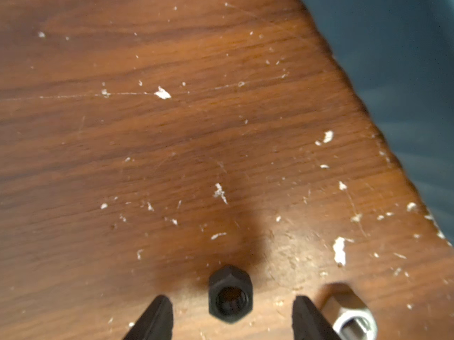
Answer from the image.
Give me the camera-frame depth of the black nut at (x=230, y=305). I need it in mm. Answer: roughly 111 millimeters
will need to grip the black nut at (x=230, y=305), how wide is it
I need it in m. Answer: roughly 0.020 meters
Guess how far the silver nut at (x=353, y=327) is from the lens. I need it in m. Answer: roughly 0.120 meters
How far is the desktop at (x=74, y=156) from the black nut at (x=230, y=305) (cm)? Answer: roughly 9.4 centimeters
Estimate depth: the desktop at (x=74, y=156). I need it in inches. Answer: roughly 4.1 inches
